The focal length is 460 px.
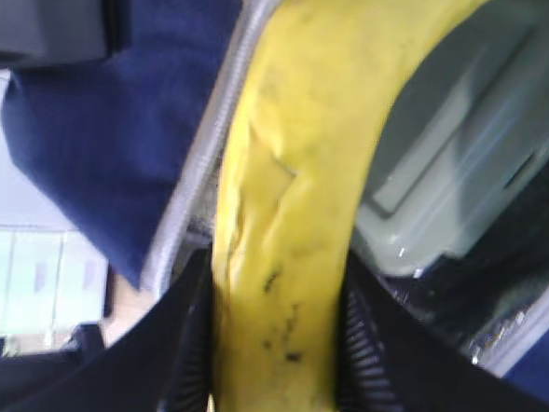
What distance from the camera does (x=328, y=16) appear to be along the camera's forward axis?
86 millimetres

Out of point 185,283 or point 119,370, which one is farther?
point 185,283

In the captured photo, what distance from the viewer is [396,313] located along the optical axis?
0.282 feet

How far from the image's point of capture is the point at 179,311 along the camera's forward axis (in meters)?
0.09

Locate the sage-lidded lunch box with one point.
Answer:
(444, 190)

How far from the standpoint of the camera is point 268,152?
0.09 m

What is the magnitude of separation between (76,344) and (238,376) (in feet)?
1.79

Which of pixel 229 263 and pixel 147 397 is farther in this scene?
pixel 229 263

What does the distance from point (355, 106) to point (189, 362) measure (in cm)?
5.4

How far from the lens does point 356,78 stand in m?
0.09

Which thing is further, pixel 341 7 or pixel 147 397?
pixel 341 7

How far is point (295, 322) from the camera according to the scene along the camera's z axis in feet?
0.29

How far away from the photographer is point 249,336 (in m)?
0.09

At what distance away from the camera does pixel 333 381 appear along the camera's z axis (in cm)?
9.6

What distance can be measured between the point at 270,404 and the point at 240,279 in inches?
0.99

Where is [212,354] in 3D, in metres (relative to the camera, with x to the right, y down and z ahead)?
(-0.013, 0.030, 0.096)

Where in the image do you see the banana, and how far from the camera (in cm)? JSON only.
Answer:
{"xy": [285, 256], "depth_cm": 8.8}

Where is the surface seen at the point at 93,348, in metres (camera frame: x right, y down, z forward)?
(-0.216, 0.170, 0.563)
